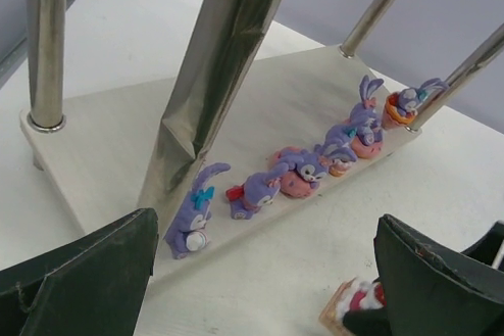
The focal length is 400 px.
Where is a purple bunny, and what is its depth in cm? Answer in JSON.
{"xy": [186, 237], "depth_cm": 32.4}
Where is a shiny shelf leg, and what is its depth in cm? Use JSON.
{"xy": [236, 14], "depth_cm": 13.3}
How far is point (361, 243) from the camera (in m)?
0.53
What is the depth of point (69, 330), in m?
0.09
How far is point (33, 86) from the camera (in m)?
0.32
